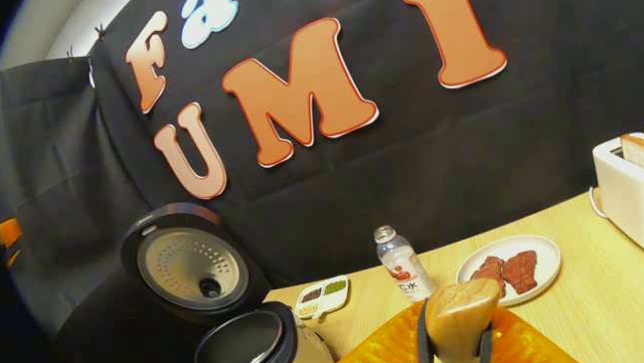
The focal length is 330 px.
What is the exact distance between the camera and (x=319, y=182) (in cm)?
78.0

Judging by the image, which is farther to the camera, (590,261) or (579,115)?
(579,115)

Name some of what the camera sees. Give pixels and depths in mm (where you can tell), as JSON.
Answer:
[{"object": "white plate", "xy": [541, 255], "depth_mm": 451}, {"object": "small clear bottle", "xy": [402, 265]}]

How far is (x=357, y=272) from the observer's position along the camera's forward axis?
2.713ft

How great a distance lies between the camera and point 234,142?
0.83m

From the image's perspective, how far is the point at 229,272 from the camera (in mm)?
521

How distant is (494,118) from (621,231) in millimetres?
369

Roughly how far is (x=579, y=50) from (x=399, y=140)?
0.46 metres

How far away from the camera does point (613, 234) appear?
14.75 inches

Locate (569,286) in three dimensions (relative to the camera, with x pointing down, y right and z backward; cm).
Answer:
(19.6, 34.9, -35.0)

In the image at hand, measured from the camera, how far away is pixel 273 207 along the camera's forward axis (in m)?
0.86

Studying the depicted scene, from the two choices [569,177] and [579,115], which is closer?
[579,115]

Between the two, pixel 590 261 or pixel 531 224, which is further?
pixel 531 224

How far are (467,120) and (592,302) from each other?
18.47 inches

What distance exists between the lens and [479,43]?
0.53m

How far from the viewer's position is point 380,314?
58.1 centimetres

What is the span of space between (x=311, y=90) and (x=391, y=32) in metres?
0.22

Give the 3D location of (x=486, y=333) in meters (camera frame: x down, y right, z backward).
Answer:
(0.068, 0.055, -0.097)
